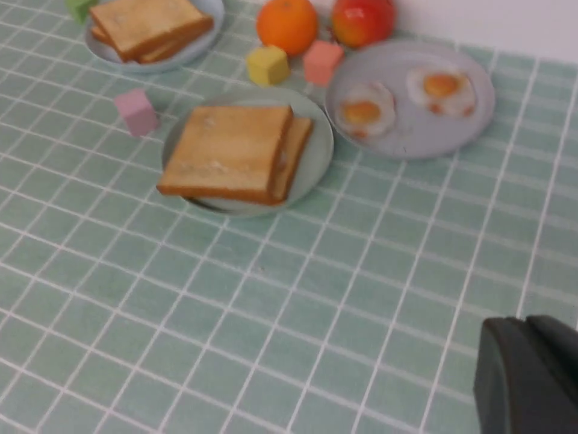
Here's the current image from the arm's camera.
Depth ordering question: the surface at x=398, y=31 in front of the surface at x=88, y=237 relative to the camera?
No.
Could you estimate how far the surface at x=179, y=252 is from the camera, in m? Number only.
0.541
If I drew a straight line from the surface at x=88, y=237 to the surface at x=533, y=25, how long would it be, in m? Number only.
0.538
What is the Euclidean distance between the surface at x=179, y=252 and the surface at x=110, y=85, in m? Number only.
0.281
